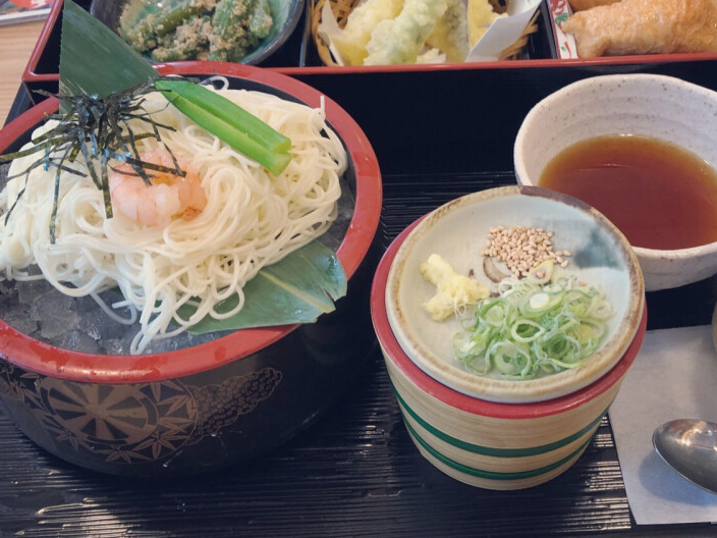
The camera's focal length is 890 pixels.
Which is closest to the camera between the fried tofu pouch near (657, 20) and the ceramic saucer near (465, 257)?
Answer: Closer: the ceramic saucer
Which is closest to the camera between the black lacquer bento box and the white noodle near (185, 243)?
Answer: Closer: the white noodle
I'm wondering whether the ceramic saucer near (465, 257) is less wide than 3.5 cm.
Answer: No.
